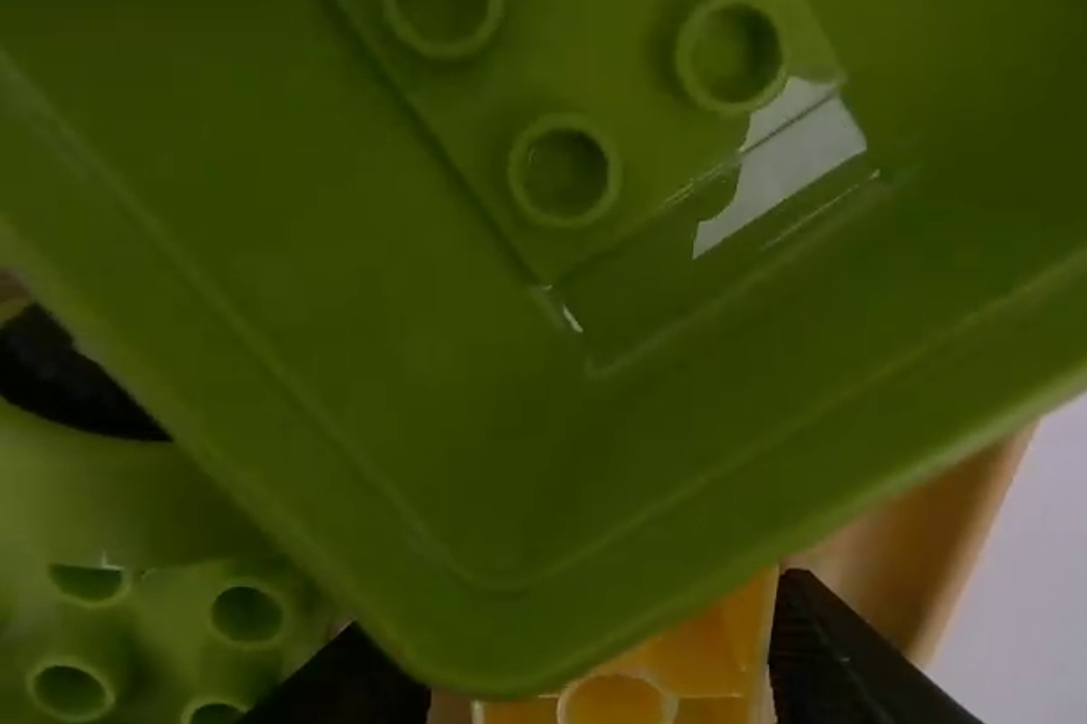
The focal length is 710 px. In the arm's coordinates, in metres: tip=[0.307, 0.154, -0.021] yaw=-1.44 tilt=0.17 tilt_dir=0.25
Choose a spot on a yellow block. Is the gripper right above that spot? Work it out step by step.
Yellow block: at (614, 715)
Where the gripper would land: (596, 616)
Error right in the picture ≈ 0.002 m
Error up in the picture ≈ -0.002 m
Picture right, in the arm's axes = (cos(yaw), sin(yaw)) = (cos(-1.44), sin(-1.44)) = (0.130, -0.991)
Picture up, in the arm's axes = (-sin(yaw), cos(yaw)) = (0.991, 0.130)
Move = error right * picture right + error up * picture up = 0.002 * (0.130, -0.991) + (-0.002) * (0.991, 0.130) = (-0.002, -0.002) m
Goal = tip + move = (0.307, 0.154) + (-0.002, -0.002) = (0.305, 0.152) m
Distance to move = sqrt((-0.002)^2 + (-0.002)^2) = 0.003 m
Lined up (within 0.02 m)? 0.003 < 0.02, so yes
